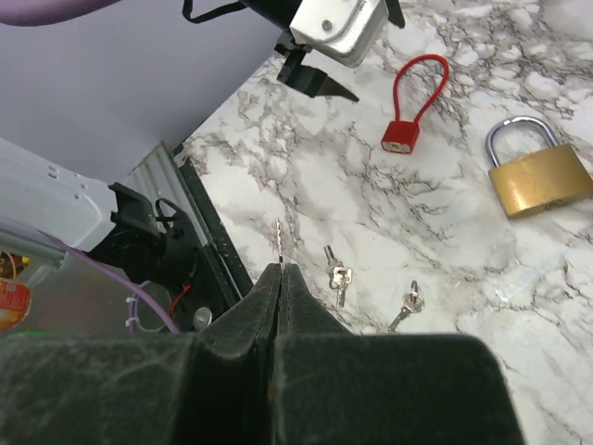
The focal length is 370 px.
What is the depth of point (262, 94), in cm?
58.1
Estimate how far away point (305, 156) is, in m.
0.479
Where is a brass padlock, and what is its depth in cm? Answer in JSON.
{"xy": [544, 180], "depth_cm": 30.3}
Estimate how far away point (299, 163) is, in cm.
47.9
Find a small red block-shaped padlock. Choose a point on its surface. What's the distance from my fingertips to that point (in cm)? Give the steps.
Where the fingertips would meet: pixel (284, 272), depth ≈ 14.9 cm
Small red block-shaped padlock: pixel (402, 133), depth ≈ 39.1 cm
Ahead = object depth − fingertip depth = 39.1 − 14.9 = 24.2 cm
Right of the fingertips ≈ 11.8 cm
Down from the fingertips ≈ -11.7 cm
Straight-line distance = √(ahead² + right² + down²) = √(24.2² + 11.8² + (-11.7)²) = 29.4 cm
